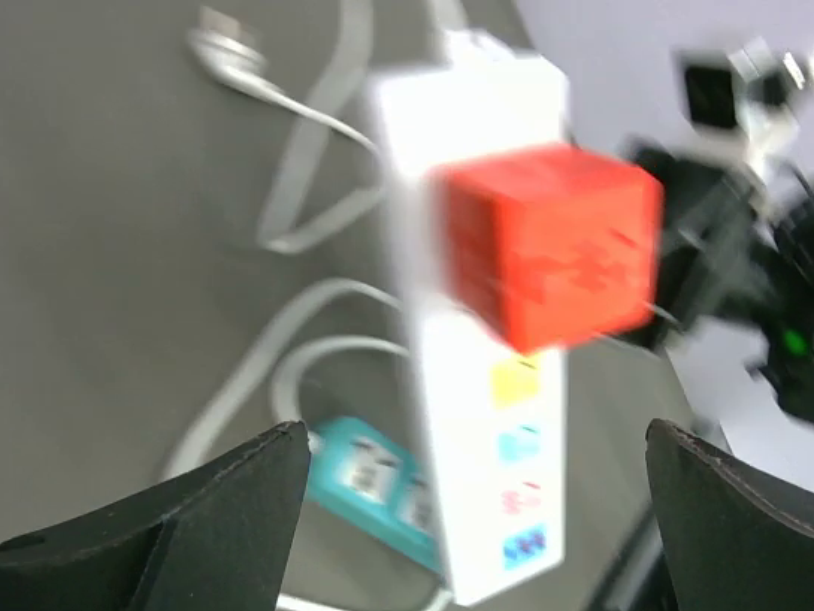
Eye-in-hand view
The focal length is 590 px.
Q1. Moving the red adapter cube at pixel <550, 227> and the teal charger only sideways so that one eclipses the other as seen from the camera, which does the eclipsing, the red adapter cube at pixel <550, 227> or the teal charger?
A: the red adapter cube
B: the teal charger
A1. A

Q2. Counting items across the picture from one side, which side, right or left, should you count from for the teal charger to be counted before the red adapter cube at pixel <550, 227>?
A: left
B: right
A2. A

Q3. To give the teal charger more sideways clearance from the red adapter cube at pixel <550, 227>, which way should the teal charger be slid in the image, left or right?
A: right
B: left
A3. B

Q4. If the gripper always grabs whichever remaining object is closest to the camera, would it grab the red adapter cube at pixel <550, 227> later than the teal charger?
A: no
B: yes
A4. A

